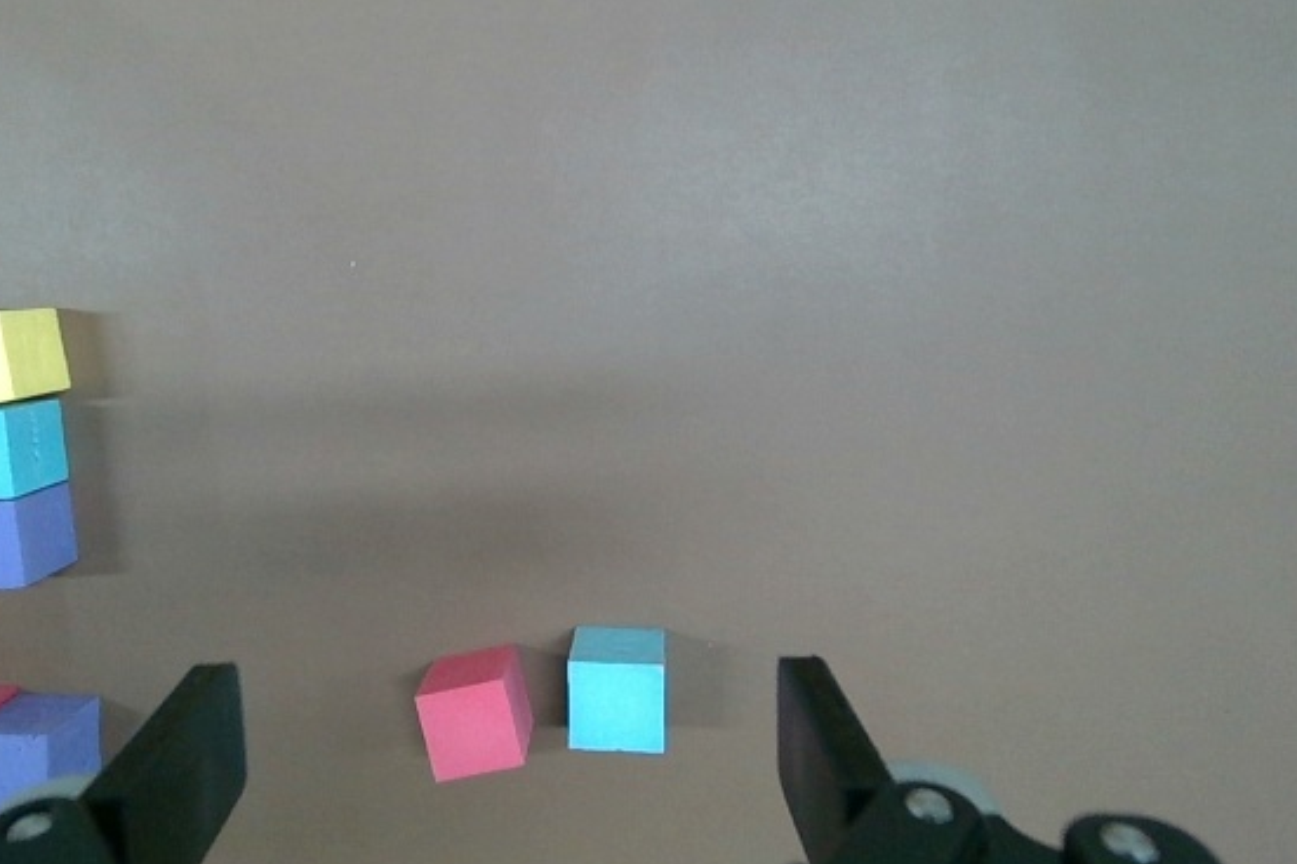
Is the light blue block at (x=617, y=665) more than 1.8 inches wide, edge to edge? Yes or no?
yes
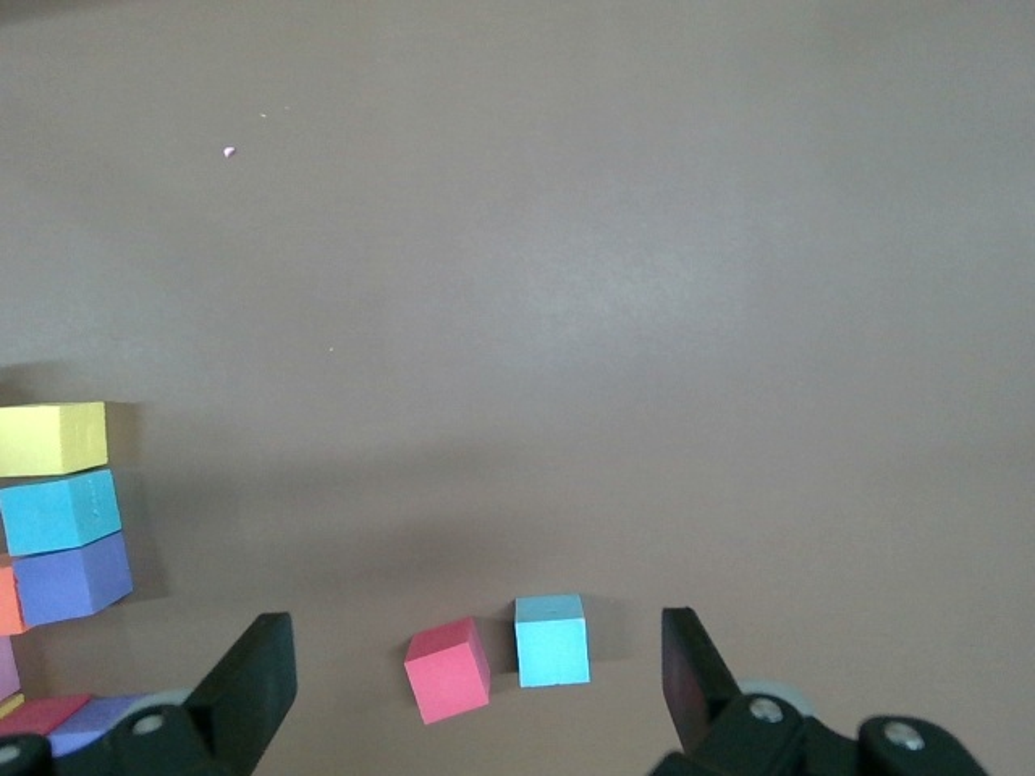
Is the pink block at (x=447, y=666) more than 1 inch wide, edge to edge? Yes or no?
yes
